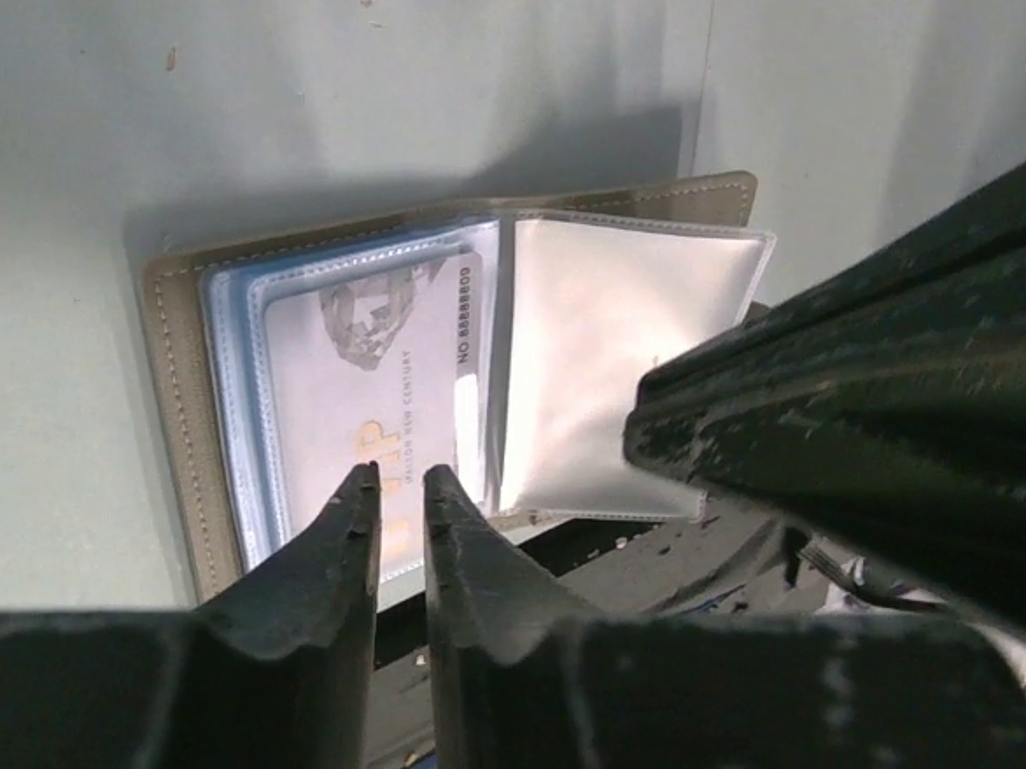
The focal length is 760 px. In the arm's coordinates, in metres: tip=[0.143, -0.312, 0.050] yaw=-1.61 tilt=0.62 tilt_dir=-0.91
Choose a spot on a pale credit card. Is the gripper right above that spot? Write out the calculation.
Pale credit card: at (373, 337)
Going straight down, the gripper lands at: (336, 418)
Offset right in the image ≈ 0.010 m
Offset up in the image ≈ 0.017 m
Image right, in the arm's axes = (cos(yaw), sin(yaw)) = (cos(-1.61), sin(-1.61)) = (-0.039, -0.999)
Image up, in the arm's axes = (-sin(yaw), cos(yaw)) = (0.999, -0.039)
Move = offset right × image right + offset up × image up = 0.010 × (-0.039, -0.999) + 0.017 × (0.999, -0.039) = (0.017, -0.011) m
Goal = tip + move = (0.143, -0.312) + (0.017, -0.011) = (0.160, -0.323) m
Distance to move = √(0.017² + (-0.011)²) = 0.02025 m
Lined up (within 0.02 m)? 0.02025 ≥ 0.02, so no
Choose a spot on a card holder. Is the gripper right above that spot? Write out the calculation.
Card holder: at (709, 200)
Going straight down, the gripper lands at: (336, 418)
Offset right in the image ≈ 0.118 m
Offset up in the image ≈ 0.035 m
Image right, in the arm's axes = (cos(yaw), sin(yaw)) = (cos(-1.61), sin(-1.61)) = (-0.039, -0.999)
Image up, in the arm's axes = (-sin(yaw), cos(yaw)) = (0.999, -0.039)
Move = offset right × image right + offset up × image up = 0.118 × (-0.039, -0.999) + 0.035 × (0.999, -0.039) = (0.030, -0.119) m
Goal = tip + move = (0.143, -0.312) + (0.030, -0.119) = (0.173, -0.431) m
Distance to move = √(0.030² + (-0.119)²) = 0.123 m
Lined up (within 0.02 m)? 0.123 ≥ 0.02, so no
